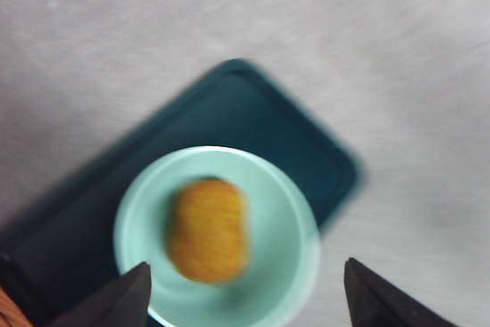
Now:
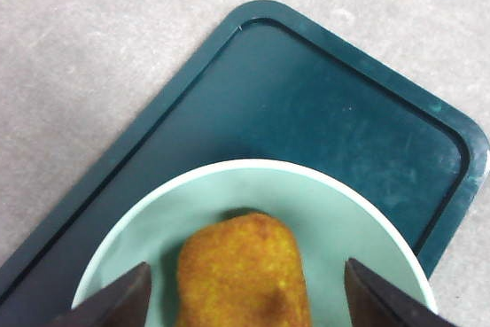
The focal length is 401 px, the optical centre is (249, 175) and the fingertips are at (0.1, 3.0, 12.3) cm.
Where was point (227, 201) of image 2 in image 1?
[206, 171]
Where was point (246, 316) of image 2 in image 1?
[213, 230]
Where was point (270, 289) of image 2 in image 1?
[227, 219]
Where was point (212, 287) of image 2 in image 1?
[195, 213]
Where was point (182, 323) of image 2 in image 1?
[179, 230]
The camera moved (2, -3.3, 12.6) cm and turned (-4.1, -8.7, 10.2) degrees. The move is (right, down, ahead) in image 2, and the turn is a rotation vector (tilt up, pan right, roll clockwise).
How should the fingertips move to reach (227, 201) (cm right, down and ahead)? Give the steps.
Same point in image 1: (206, 171)
Lens distortion: small
Corrected for the turn = (206, 171) rotated by (4.1, 8.7, -10.2) degrees = (264, 145)
Disparity in y = 145 - 201 = -56 px
Pixels from centre = 145 - 175 = -30 px
Depth = (focal length × move down - pixels from centre × move ahead) / disparity = (401 × (-3.3) - (-30) × 12.6) / (-56) = (-1323.3 - (-378)) / (-56) = -945.3 / (-56) = 16.9 cm
Right of the camera = (x - centre x) × depth / focal length = (227 - 249) × 16.9 / 401 = -0.9 cm
Down from the camera = (y - centre y) × depth / focal length = (201 - 175) × 16.9 / 401 = 1.1 cm
From the fingertips = (right, down, depth) - fingertips = (-0.9, 1.1, 16.9) - (0.1, 3.0, 12.3) = (-1.0, -1.9, 4.6) cm
Between the fingers? no
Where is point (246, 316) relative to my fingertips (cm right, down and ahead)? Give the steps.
Same point in image 1: (213, 230)
Lens distortion: small
Corrected for the turn = (213, 230) rotated by (4.1, 8.7, -10.2) degrees = (281, 201)
Disparity in y = 201 - 316 = -115 px
Pixels from centre = 201 - 175 = 26 px
Depth = (focal length × move down - pixels from centre × move ahead) / disparity = (401 × (-3.3) - 26 × 12.6) / (-115) = (-1323.3 - 327.6) / (-115) = -1650.9 / (-115) = 14.4 cm
Right of the camera = (x - centre x) × depth / focal length = (246 - 249) × 14.4 / 401 = -0.1 cm
Down from the camera = (y - centre y) × depth / focal length = (316 - 175) × 14.4 / 401 = 5.1 cm
From the fingertips = (right, down, depth) - fingertips = (-0.1, 5.1, 14.4) - (0.1, 3.0, 12.3) = (-0.2, 2.1, 2.1) cm
Between the fingers? no
